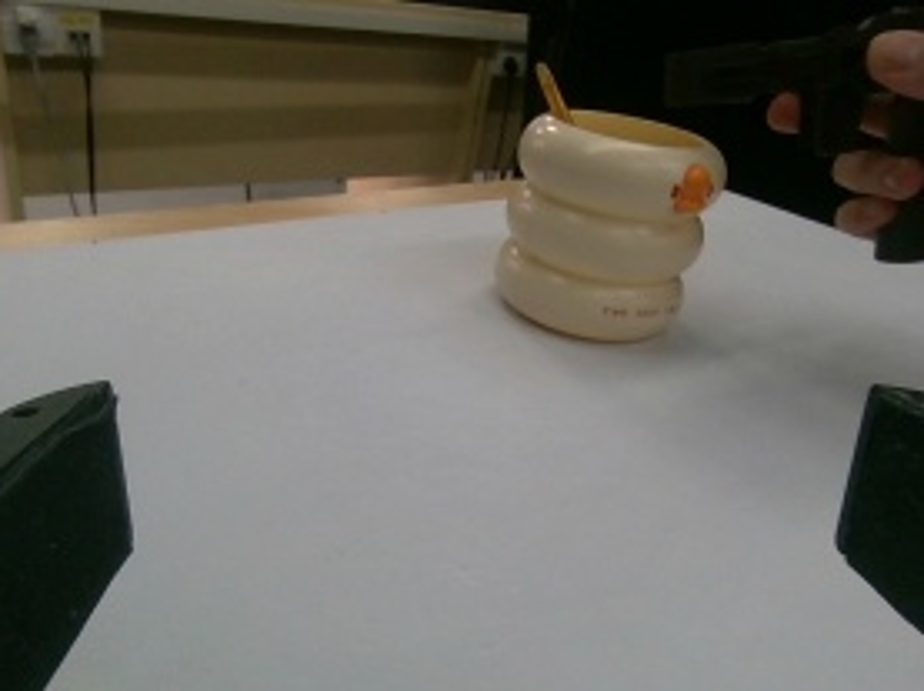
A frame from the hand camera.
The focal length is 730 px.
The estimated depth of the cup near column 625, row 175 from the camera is 328mm.
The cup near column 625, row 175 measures 96mm across.
